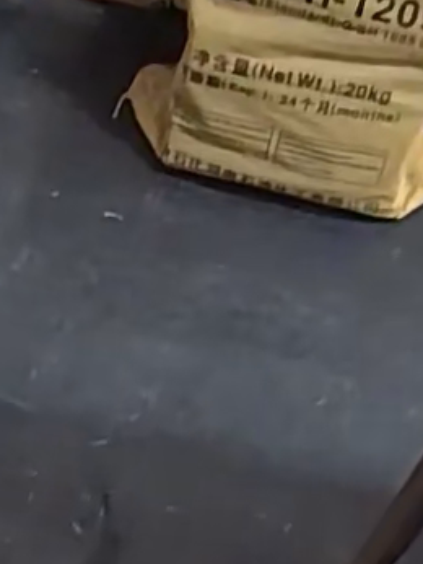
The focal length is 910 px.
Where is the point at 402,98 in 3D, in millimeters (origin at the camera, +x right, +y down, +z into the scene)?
(234, -223, 1096)

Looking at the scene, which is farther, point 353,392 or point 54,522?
point 353,392

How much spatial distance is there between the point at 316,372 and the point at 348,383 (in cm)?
4.1

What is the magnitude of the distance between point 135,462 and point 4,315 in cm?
24.3

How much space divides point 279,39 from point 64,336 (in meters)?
0.440

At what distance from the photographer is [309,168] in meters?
1.187

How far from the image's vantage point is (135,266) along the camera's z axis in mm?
1194

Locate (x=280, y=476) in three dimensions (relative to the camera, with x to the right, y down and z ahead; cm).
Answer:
(7.6, 21.2, 105.2)

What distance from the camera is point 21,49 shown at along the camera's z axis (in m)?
1.442

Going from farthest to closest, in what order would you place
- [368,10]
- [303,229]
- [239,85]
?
[303,229] > [239,85] > [368,10]

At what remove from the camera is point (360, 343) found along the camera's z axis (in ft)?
3.820

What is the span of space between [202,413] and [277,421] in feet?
0.286

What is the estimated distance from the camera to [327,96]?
3.624ft

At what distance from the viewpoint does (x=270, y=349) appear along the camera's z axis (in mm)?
1152

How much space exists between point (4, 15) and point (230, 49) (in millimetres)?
586

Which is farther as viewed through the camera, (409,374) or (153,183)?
(153,183)

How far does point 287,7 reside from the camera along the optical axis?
1.032 meters

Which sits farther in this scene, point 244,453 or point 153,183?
point 153,183

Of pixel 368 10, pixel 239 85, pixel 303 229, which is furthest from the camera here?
pixel 303 229

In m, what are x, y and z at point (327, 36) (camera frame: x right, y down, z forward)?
(0.138, -0.287, 1.045)

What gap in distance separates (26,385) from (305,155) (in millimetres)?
451

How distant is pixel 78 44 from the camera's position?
1.452 meters

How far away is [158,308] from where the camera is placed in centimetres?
115.6
